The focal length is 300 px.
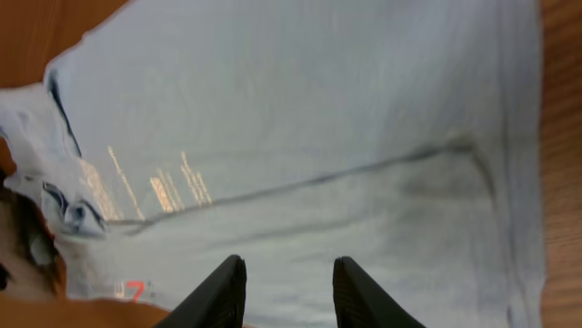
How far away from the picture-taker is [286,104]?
0.688 feet

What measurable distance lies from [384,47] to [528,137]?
0.288 feet

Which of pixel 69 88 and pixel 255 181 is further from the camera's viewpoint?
pixel 69 88

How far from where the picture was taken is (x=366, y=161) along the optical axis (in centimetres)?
19.7

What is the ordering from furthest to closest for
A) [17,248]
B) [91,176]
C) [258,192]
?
[17,248] → [91,176] → [258,192]

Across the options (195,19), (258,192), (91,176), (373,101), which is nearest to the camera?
(373,101)

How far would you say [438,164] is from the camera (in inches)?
6.90

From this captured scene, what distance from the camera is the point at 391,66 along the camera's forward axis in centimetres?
16.8

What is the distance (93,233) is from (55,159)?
0.412 feet

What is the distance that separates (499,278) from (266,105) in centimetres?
19.1

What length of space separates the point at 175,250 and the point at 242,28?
0.27 m

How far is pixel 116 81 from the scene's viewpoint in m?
0.29

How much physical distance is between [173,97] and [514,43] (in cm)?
24.4

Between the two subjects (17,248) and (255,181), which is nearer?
(255,181)

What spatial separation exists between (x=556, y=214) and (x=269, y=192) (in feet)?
0.60

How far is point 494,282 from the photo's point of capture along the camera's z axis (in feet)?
0.61

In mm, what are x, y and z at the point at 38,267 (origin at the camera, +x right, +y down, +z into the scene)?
(-518, 216, 605)

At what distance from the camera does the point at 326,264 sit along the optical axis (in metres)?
0.25

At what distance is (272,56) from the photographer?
0.20 meters

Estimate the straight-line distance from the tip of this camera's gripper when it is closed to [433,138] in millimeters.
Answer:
125

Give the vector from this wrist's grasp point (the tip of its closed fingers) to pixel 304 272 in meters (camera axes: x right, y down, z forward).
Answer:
(0.014, 0.064, 0.170)

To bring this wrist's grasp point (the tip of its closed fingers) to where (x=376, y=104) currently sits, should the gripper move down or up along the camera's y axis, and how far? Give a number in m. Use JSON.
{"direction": "up", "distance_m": 0.071}

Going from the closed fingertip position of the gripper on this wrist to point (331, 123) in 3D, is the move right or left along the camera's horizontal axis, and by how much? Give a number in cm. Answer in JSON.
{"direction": "right", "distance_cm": 2.9}

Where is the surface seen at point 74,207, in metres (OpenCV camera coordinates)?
(-0.338, 0.070, 0.461)

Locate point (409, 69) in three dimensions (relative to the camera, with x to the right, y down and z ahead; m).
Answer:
(0.068, -0.052, 0.164)

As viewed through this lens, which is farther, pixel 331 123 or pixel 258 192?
pixel 258 192

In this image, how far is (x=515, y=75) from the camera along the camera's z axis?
143mm
